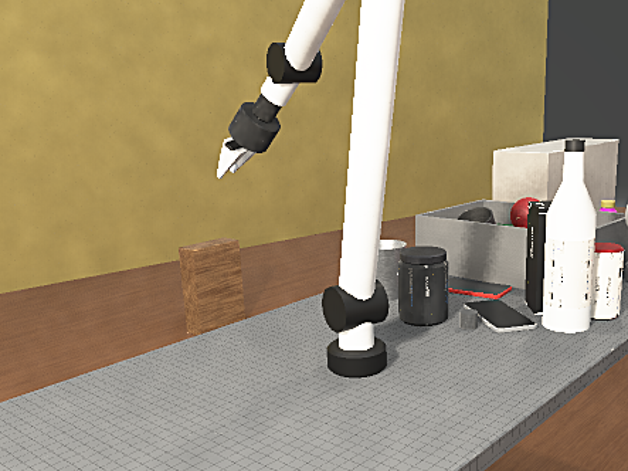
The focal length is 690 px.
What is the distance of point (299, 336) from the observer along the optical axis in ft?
3.701

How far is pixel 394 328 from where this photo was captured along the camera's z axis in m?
1.143

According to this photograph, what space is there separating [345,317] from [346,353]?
5.7 centimetres

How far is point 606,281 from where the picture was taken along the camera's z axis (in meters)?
1.104

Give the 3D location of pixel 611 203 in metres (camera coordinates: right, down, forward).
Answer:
(0.657, -0.072, 1.492)

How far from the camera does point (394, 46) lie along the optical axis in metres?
0.820

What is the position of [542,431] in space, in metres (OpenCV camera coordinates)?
(0.682, 0.586, 1.992)

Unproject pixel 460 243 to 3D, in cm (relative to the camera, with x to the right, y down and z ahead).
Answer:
(30.4, 1.6, 142.2)

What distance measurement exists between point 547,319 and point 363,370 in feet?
1.154

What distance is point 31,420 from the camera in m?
0.881

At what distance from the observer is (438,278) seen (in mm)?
1126

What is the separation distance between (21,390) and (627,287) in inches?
83.38

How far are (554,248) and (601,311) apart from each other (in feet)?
0.503

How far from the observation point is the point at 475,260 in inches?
55.11

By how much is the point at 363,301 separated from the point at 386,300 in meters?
0.037

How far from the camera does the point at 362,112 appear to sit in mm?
848

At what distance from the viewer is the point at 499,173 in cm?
262.4
